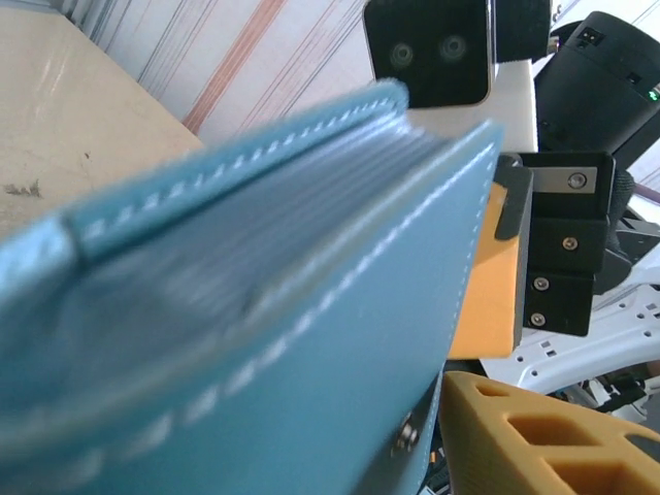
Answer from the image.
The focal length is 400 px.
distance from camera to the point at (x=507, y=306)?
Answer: About 10.5 centimeters
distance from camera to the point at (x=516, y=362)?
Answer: About 40.7 centimeters
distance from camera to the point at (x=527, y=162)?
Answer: About 15.2 centimeters
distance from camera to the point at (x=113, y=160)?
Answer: About 48.4 centimeters
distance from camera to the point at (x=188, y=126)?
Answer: About 72.8 centimeters
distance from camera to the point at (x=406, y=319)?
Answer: About 6.7 centimeters
